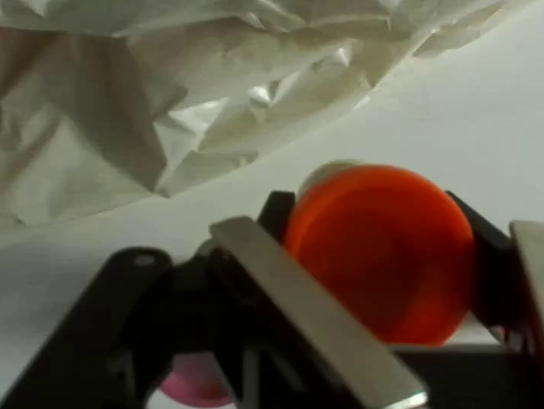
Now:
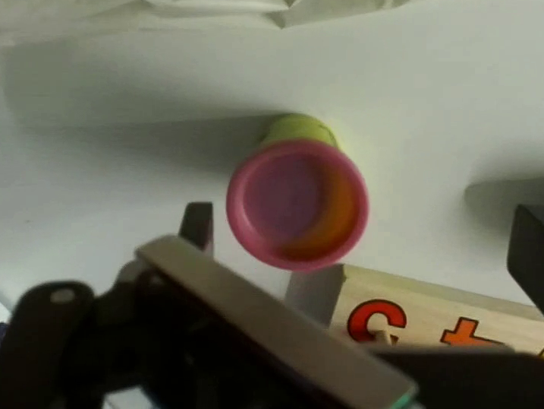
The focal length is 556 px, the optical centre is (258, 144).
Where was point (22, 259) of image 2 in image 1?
out of view
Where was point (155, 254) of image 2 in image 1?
on the gripper
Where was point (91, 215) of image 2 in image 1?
hidden
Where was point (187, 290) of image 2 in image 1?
on the gripper
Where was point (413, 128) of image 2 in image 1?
hidden
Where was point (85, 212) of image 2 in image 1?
hidden
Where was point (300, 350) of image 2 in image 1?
on the gripper
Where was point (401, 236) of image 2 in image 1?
hidden
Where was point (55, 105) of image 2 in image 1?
[2, 302]
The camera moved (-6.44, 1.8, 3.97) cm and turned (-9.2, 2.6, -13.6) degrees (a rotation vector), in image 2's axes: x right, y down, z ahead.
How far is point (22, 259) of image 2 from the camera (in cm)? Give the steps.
Same point in image 1: out of view, so can't triangulate
Estimated depth ≈ 27.8 cm
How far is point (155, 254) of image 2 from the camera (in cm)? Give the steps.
Same point in image 1: it moves with the camera, so can't triangulate
Estimated depth ≈ 11.5 cm
